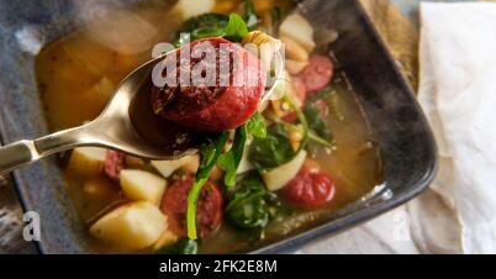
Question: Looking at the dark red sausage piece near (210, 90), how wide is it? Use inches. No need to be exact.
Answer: Around 1 inch

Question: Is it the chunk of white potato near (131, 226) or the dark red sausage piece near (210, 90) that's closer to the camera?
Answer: The dark red sausage piece

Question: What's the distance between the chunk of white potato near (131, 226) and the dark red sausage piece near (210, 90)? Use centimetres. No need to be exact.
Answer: Around 10 centimetres

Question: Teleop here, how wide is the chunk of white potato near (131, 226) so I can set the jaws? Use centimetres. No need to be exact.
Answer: Around 2 centimetres

